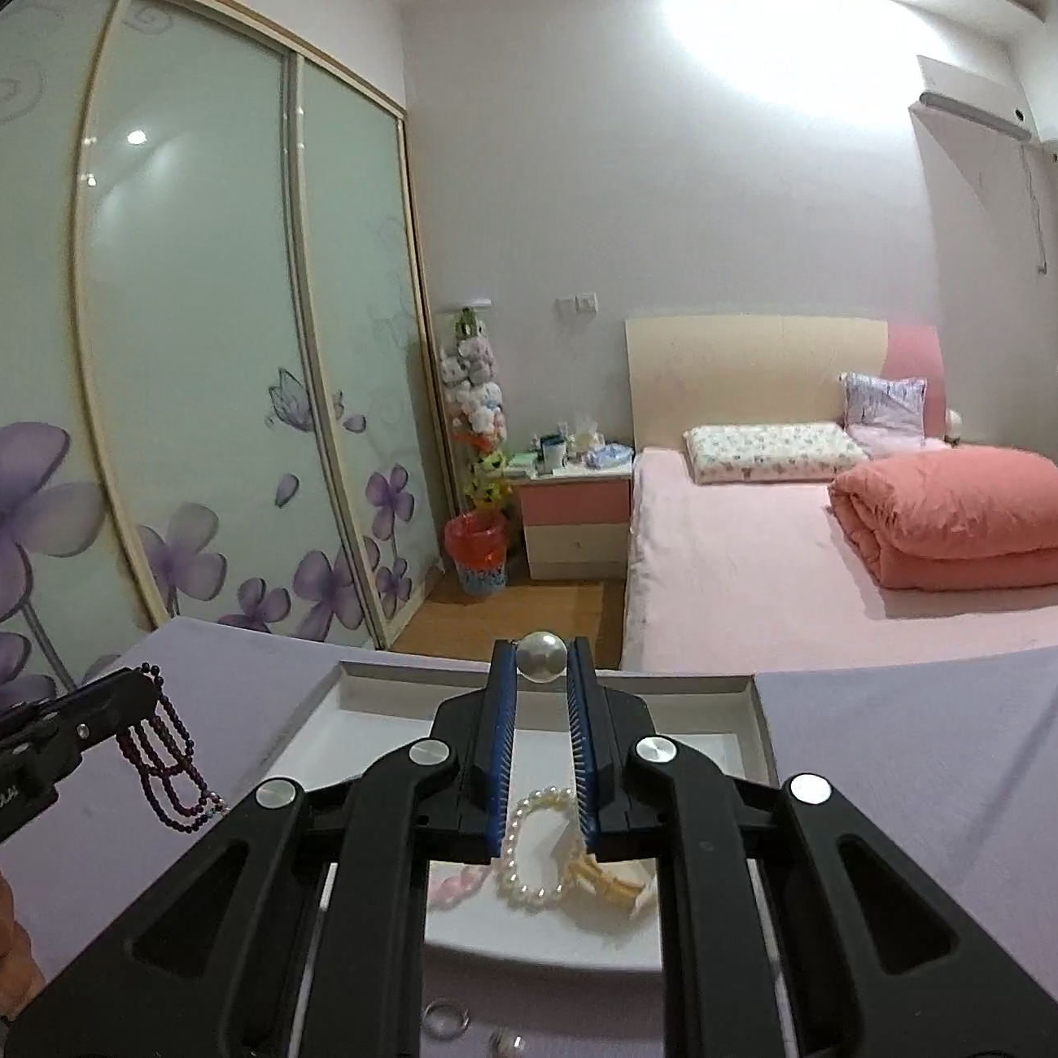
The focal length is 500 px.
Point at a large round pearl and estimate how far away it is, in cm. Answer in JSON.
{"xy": [541, 657], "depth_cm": 12.3}
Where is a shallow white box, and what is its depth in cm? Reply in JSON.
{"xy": [755, 737], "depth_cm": 28.1}
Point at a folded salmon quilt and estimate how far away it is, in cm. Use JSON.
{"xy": [967, 522], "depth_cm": 79.1}
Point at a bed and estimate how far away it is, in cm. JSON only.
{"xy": [747, 587], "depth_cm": 105.4}
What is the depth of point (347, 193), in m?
1.445
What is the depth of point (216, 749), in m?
0.323
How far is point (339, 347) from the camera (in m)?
1.506
